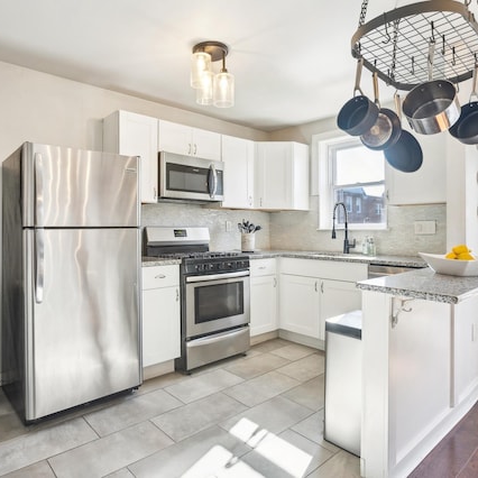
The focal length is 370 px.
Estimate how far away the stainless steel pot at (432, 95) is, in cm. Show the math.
Endpoints: (431, 41), (431, 135)
Actual size ≈ 37.8 cm
Size in pixels = 135 − 41 = 94 px
Depth = focal length × actual size ÷ size in pixels = 370 × 37.8 ÷ 94 = 148.8 cm
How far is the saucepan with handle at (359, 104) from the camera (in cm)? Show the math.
Endpoints: (362, 61), (338, 127)
Actual size ≈ 30.7 cm
Size in pixels = √((362 − 338)² + (127 − 61)²) = 70 px
Depth = focal length × actual size ÷ size in pixels = 370 × 30.7 ÷ 70 = 162.3 cm
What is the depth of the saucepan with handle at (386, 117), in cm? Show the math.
Endpoints: (377, 75), (363, 144)
Actual size ≈ 33.0 cm
Size in pixels = √((377 − 363)² + (144 − 75)²) = 70 px
Depth = focal length × actual size ÷ size in pixels = 370 × 33.0 ÷ 70 = 174.4 cm
